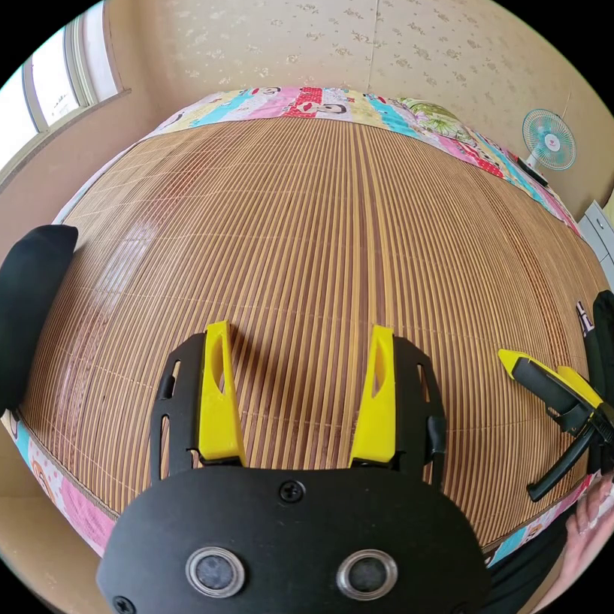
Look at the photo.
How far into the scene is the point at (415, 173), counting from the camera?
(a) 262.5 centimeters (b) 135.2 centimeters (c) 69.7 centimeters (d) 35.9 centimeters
d

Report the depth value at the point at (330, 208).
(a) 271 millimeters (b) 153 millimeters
a

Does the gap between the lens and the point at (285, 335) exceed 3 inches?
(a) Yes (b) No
a

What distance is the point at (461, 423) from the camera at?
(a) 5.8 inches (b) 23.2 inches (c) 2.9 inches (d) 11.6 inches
a

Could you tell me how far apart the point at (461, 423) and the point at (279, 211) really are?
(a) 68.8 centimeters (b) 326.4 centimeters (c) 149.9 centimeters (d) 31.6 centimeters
d

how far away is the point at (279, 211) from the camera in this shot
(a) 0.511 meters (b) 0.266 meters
b

